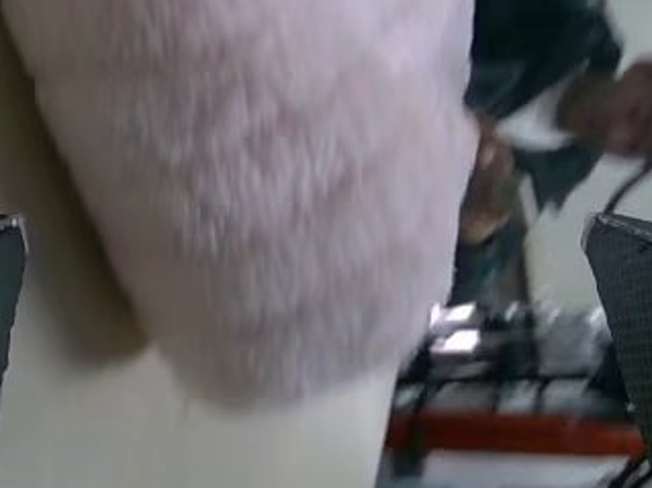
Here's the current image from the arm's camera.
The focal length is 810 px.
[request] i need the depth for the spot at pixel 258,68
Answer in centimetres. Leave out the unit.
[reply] 8.5
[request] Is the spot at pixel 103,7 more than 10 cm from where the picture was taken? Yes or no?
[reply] No
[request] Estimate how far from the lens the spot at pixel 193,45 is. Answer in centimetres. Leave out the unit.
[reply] 8.1
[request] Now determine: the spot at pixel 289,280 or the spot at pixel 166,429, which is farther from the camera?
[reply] spot at pixel 166,429
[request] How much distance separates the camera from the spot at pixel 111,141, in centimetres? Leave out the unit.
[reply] 9.0
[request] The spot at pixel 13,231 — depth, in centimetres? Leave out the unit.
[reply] 8.6
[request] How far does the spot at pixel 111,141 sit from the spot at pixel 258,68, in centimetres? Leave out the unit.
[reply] 1.9
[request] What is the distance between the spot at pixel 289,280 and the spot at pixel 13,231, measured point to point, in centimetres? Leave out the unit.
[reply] 3.5
